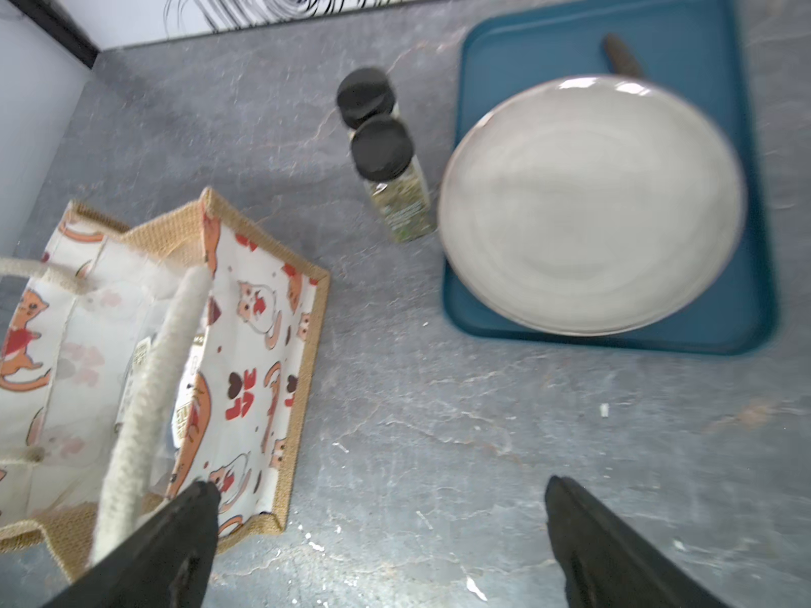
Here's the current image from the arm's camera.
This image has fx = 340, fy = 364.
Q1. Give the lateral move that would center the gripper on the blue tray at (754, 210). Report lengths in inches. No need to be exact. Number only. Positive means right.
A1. 10

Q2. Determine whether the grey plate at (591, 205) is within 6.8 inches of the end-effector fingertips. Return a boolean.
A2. False

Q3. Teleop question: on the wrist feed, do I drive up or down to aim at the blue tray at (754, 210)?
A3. up

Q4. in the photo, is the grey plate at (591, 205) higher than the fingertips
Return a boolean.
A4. True

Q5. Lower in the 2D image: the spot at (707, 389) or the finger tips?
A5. The finger tips

